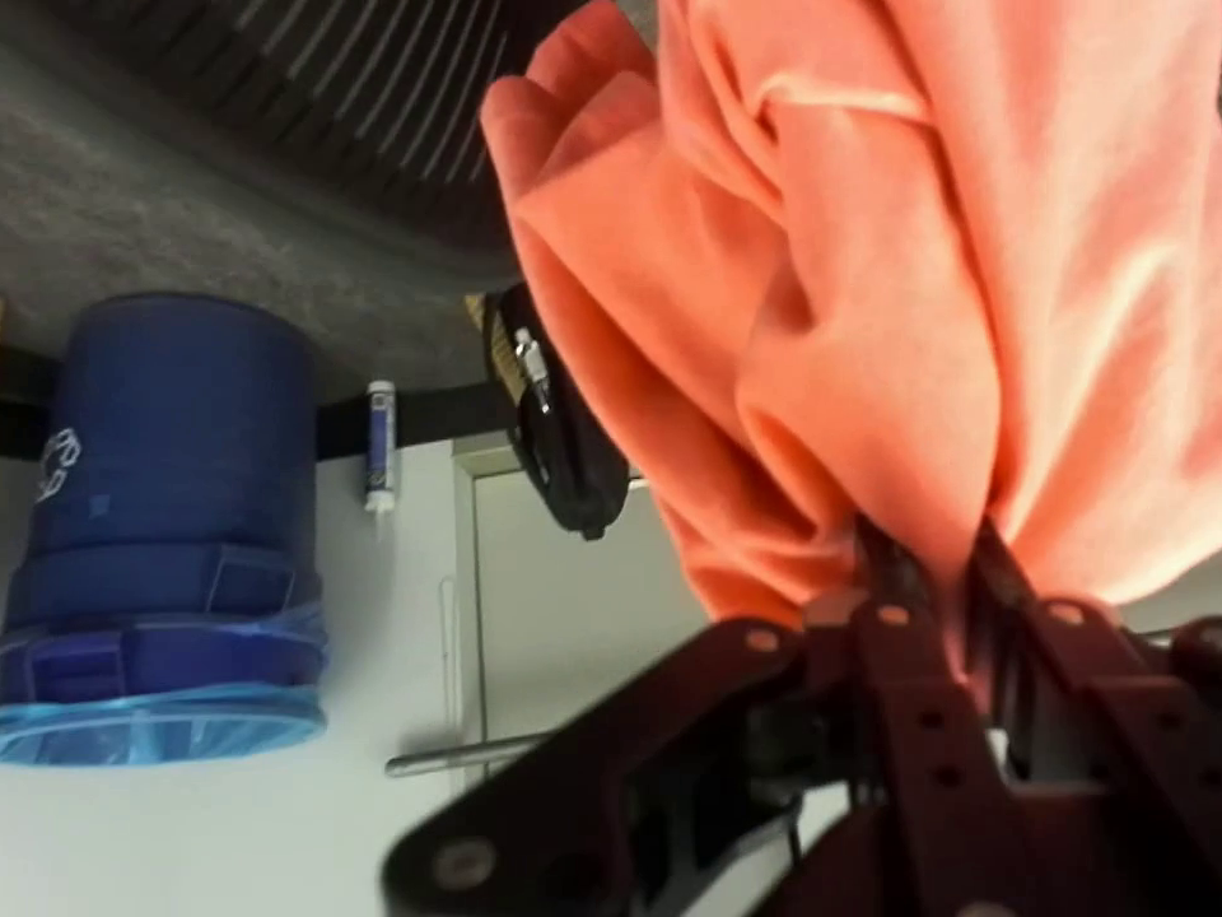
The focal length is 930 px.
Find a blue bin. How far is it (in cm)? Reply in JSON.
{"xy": [175, 510], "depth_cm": 178.6}
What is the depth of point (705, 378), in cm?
17.3
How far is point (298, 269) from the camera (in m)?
1.975
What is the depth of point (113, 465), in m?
1.835
